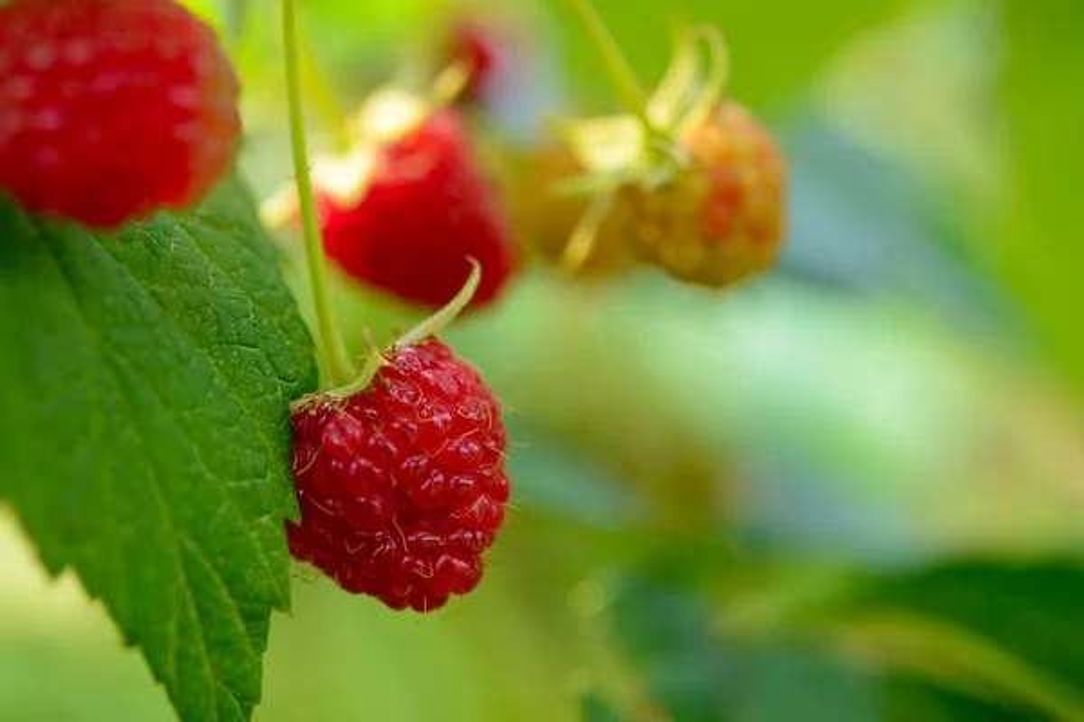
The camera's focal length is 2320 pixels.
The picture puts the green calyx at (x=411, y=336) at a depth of 18 centimeters.
